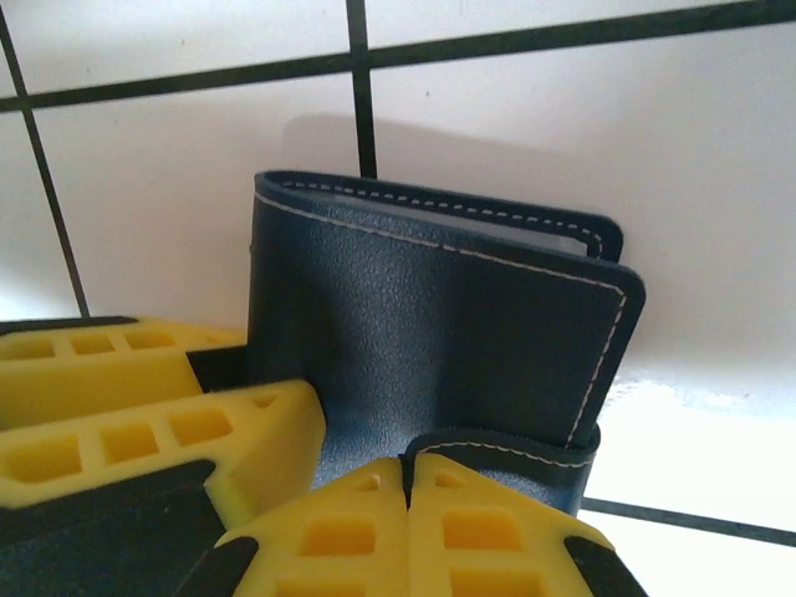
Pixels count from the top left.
(1) Is the card holder @ (435,311) within a radius of 5 cm around the gripper fingertips? Write 1 for yes and 0 for no.
Solution: 1
